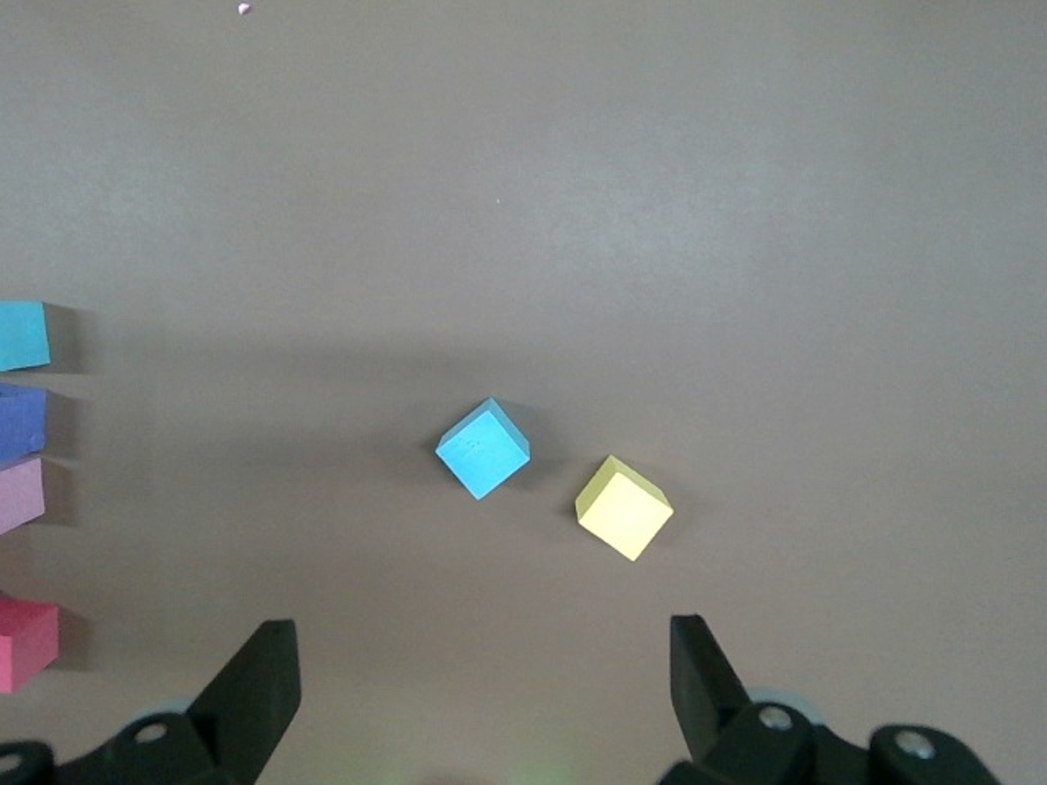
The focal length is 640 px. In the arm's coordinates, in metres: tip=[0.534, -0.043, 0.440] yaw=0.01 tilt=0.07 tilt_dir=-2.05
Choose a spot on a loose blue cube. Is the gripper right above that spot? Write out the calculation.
Loose blue cube: at (483, 450)
Where the gripper would land: (526, 375)
Gap right in the picture ≈ -0.037 m
Gap up in the picture ≈ -0.058 m
Picture right, in the arm's axes = (cos(yaw), sin(yaw)) = (cos(0.01), sin(0.01)) = (1.000, 0.010)
Picture up, in the arm's axes = (-sin(yaw), cos(yaw)) = (-0.010, 1.000)
Move = gap right * picture right + gap up * picture up = -0.037 * (1.000, 0.010) + (-0.058) * (-0.010, 1.000) = (-0.036, -0.058) m
New position = tip + move = (0.534, -0.043) + (-0.036, -0.058) = (0.498, -0.101) m
Length of the move = sqrt((-0.036)^2 + (-0.058)^2) = 0.068 m
Lined up (within 0.02 m)? 0.068 >= 0.02, so no
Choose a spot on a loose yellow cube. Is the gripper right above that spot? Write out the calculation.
Loose yellow cube: at (625, 509)
Where the gripper would land: (526, 375)
Gap right in the picture ≈ 0.089 m
Gap up in the picture ≈ -0.112 m
Picture right, in the arm's axes = (cos(yaw), sin(yaw)) = (cos(0.01), sin(0.01)) = (1.000, 0.010)
Picture up, in the arm's axes = (-sin(yaw), cos(yaw)) = (-0.010, 1.000)
Move = gap right * picture right + gap up * picture up = 0.089 * (1.000, 0.010) + (-0.112) * (-0.010, 1.000) = (0.090, -0.111) m
New position = tip + move = (0.534, -0.043) + (0.090, -0.111) = (0.624, -0.154) m
Length of the move = sqrt(0.090^2 + (-0.111)^2) = 0.143 m
Lined up (within 0.02 m)? 0.143 >= 0.02, so no
